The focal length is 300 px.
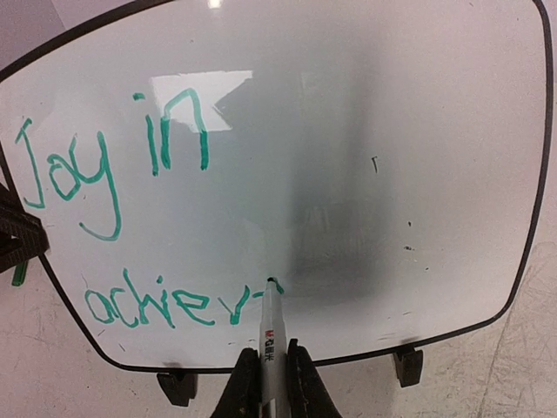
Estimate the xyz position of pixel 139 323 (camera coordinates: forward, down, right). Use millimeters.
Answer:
(165, 70, -82)

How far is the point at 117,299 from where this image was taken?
15.8 cm

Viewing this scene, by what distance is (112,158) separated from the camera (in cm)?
12.1

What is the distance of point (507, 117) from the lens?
11.0 cm

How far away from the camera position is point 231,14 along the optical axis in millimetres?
96

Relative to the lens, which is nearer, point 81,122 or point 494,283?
point 81,122

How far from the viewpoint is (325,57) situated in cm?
10.4

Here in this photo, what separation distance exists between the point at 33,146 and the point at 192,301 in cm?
12.0

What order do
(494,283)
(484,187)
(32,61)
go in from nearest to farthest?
(32,61), (484,187), (494,283)

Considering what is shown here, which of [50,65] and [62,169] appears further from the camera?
[62,169]

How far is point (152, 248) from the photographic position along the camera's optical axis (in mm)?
141

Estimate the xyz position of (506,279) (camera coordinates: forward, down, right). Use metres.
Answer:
(0.151, 0.044, 0.154)

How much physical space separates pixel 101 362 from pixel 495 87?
335 millimetres

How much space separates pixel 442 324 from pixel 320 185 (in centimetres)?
13.0

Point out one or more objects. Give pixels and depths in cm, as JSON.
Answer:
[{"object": "slim grey-white marker pen", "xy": [270, 327], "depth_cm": 10.5}]

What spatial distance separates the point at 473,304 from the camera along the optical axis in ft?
0.520

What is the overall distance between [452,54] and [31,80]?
193 millimetres

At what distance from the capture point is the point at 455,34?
0.096 m
